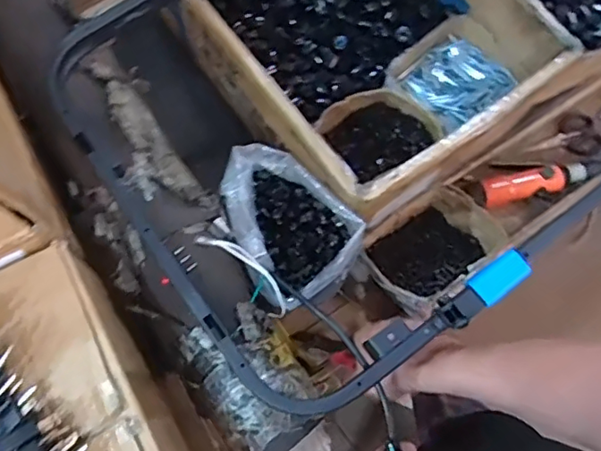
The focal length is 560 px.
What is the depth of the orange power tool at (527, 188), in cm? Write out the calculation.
Edge pixels: (484, 194), (586, 169)
Physical size across the view ~ 15.4 cm
Size in the image = sqrt((586 - 484)**2 + (194 - 169)**2) = 105 px
Distance from the camera = focal length * physical size / size in the image = 560 * 15.4 / 105 = 82.1 cm
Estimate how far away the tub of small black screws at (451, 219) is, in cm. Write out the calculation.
Edge pixels: (383, 290), (485, 208)
Physical size across the view ~ 17.5 cm
Size in the image = sqrt((485 - 383)**2 + (290 - 208)**2) = 131 px
Distance from the camera = focal length * physical size / size in the image = 560 * 17.5 / 131 = 74.8 cm
